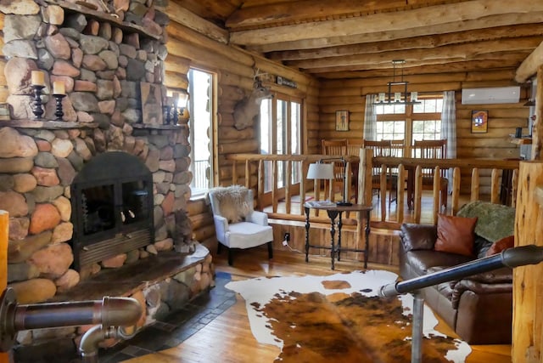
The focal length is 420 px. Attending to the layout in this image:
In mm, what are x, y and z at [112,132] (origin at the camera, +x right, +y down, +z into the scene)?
(-1332, -412, 3539)

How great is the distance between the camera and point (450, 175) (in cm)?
843

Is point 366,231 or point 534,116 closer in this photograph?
point 366,231

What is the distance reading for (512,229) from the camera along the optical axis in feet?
12.7

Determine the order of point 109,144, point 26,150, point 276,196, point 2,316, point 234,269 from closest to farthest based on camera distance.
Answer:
1. point 2,316
2. point 26,150
3. point 109,144
4. point 234,269
5. point 276,196

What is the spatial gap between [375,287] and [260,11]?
142 inches

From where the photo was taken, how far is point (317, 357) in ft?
9.65

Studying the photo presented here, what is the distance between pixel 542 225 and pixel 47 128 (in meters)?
3.07

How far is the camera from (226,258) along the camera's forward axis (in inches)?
211

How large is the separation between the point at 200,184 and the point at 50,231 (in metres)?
2.71

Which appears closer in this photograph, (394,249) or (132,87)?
(132,87)

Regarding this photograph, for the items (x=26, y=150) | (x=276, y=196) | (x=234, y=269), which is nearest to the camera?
(x=26, y=150)

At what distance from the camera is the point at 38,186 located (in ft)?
9.64

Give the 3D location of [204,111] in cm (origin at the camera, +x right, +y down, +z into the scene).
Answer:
(-89, -92, 559)

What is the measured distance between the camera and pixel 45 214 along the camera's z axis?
297cm

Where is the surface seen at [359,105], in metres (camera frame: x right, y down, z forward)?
(1.94, -1.67, 9.34)

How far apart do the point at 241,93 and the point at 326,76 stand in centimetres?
337

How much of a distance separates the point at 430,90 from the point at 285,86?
3.16 metres

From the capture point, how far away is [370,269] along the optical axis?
4863 mm

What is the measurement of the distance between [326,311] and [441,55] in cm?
466

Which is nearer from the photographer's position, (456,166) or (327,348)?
(327,348)

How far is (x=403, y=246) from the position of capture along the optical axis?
4.55 metres

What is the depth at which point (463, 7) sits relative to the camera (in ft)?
15.3
